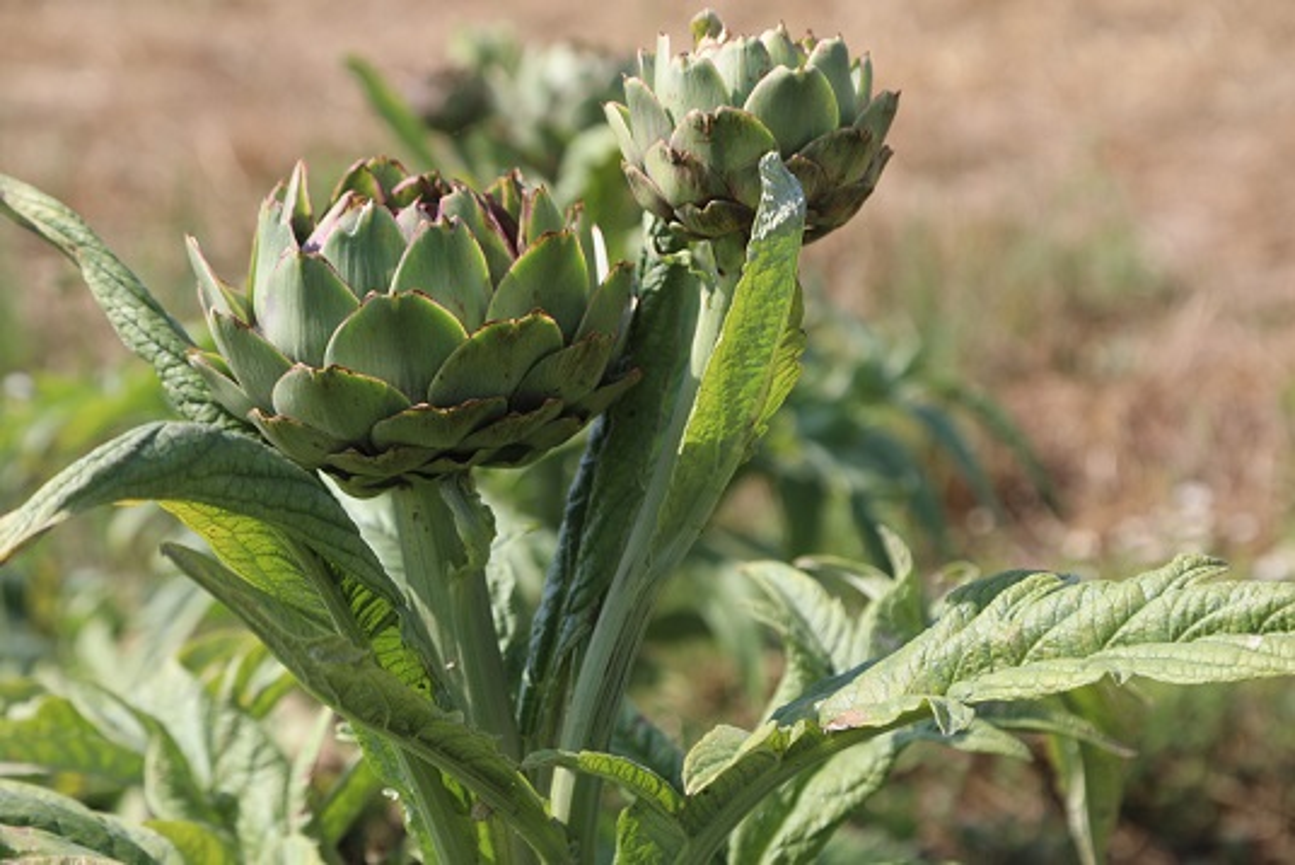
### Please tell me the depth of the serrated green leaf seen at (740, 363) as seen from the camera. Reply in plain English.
It's 0.643 m away.

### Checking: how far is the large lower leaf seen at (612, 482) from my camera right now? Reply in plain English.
Maybe 0.703 m.

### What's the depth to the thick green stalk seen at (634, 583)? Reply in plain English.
0.675 m.

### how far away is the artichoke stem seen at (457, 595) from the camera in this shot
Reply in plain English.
It's roughly 0.678 m from the lens.

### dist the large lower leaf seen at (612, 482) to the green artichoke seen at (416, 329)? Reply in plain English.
~0.100 m

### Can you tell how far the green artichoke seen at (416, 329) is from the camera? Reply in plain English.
It's 0.619 m away.

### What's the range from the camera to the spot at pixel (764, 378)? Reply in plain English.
I'd say 0.647 m.

